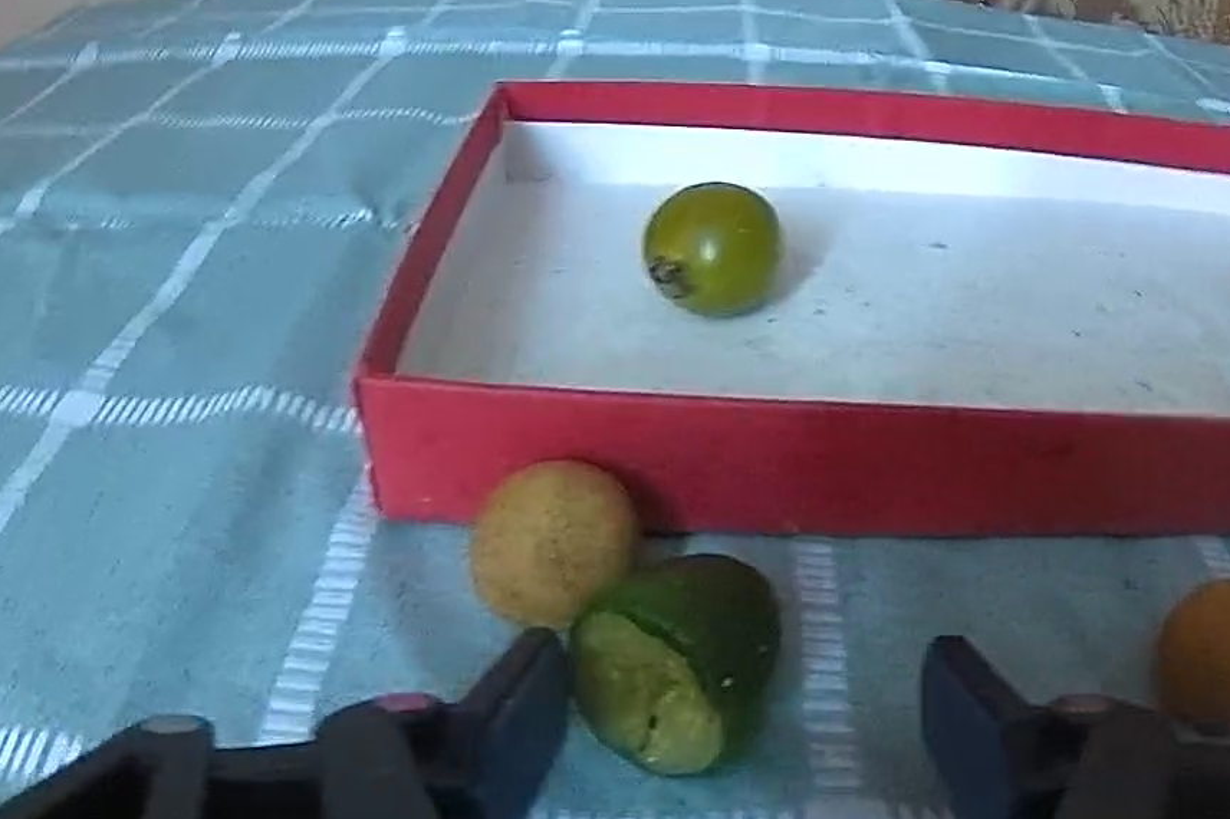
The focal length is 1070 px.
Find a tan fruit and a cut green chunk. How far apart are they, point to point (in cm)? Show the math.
Tan fruit: pixel (552, 542), depth ≈ 17.2 cm
Cut green chunk: pixel (677, 681), depth ≈ 14.8 cm
Gap across the image ≈ 2.7 cm
Depth gap = 17.2 - 14.8 = 2.4 cm
Distance = sqrt(gap across the image^2 + depth gap^2) = sqrt(2.7^2 + 2.4^2) = 3.6 cm
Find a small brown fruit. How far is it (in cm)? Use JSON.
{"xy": [1226, 654], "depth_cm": 16.3}
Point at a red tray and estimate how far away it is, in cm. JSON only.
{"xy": [864, 444], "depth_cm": 19.3}
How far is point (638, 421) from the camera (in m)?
0.19
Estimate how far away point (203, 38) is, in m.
0.50
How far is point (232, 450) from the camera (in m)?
0.21
